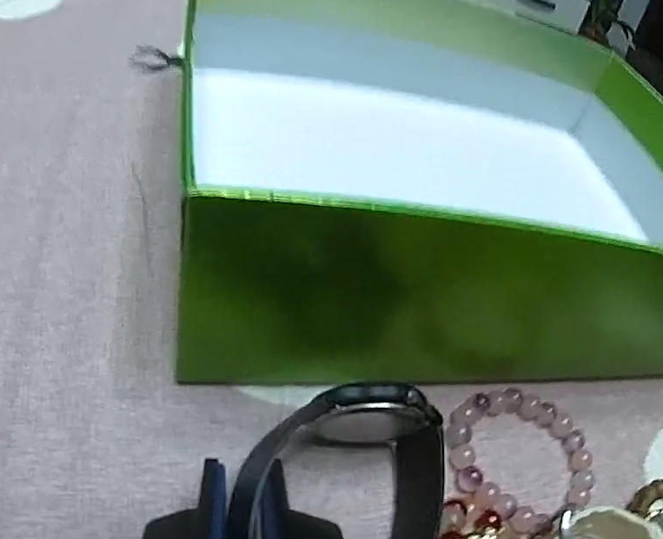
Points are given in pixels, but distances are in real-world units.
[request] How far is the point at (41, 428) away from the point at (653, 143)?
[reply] About 13.8in.
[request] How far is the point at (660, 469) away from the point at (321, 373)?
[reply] About 6.0in.
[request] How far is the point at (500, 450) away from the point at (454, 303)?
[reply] About 2.4in.
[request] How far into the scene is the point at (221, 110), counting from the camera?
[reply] About 10.2in.
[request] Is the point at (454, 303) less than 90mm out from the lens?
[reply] No.
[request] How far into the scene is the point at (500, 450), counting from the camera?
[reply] About 6.6in.
